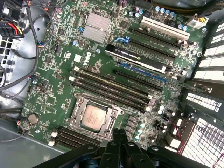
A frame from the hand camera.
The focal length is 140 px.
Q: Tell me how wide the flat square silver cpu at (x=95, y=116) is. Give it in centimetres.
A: 4.3 cm
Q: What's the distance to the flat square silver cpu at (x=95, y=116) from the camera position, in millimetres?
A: 271 mm
